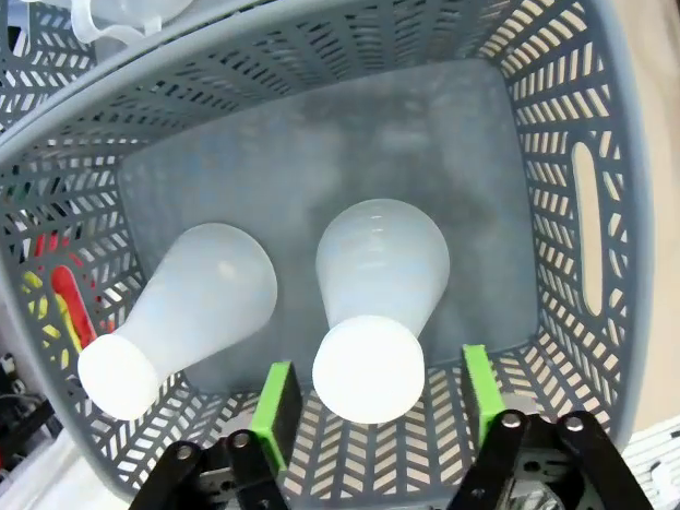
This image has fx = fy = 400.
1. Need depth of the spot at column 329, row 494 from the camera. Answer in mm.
approximately 182 millimeters
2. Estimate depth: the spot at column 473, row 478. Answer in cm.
approximately 7.6 centimeters
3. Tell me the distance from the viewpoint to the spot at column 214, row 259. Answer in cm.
approximately 22.4 centimeters
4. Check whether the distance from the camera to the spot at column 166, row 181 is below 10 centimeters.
nope
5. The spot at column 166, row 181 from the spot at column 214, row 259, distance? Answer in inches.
approximately 3.3 inches
